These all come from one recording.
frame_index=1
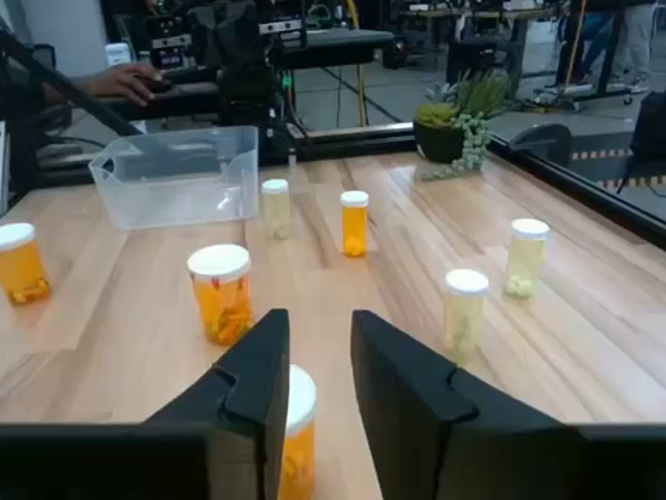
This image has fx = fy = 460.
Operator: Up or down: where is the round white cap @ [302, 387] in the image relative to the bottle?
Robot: down
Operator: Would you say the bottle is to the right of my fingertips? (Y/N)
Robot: Y
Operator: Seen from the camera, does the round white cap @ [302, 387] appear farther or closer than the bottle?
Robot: closer
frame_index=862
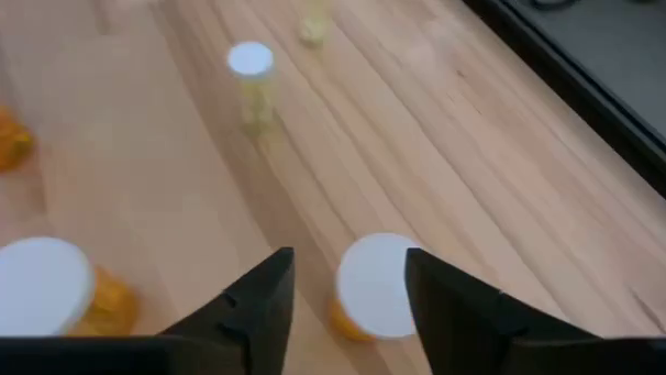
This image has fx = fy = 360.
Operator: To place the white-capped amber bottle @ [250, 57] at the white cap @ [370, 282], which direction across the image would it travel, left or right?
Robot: right
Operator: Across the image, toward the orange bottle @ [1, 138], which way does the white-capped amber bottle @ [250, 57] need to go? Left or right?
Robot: left
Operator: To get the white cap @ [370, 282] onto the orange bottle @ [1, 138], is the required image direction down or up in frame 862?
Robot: up
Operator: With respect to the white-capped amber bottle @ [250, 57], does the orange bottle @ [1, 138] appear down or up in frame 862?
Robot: down
